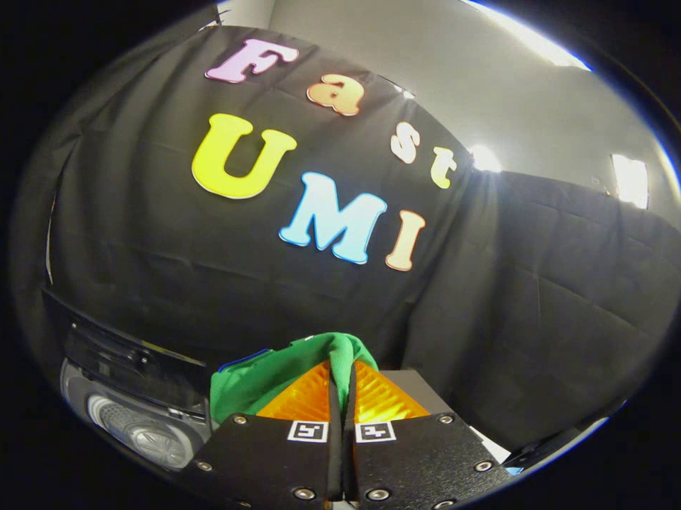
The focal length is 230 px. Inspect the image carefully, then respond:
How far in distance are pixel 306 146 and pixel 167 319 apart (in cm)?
87.1

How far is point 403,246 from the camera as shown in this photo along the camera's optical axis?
1.027 metres

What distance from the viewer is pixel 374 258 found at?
980 mm

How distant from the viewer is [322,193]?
827mm

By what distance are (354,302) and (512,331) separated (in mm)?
752

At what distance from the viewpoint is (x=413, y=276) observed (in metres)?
1.104

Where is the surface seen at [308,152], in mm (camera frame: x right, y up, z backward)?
(-120, 429, -768)

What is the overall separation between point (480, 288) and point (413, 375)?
0.731 metres

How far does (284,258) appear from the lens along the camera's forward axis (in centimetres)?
82.0

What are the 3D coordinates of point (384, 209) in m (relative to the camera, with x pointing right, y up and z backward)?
(0.181, 0.221, -0.944)

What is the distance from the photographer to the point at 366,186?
0.891 metres

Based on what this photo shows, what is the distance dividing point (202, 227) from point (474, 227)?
1.234 m

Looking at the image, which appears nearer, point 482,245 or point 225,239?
point 225,239

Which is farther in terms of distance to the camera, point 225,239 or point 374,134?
point 374,134

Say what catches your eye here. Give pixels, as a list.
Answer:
- green garment [265, 379]
- washer [134, 418]

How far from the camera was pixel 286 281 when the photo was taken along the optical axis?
83.6 cm

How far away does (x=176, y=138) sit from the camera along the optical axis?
20.29 inches

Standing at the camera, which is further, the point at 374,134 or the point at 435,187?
the point at 435,187
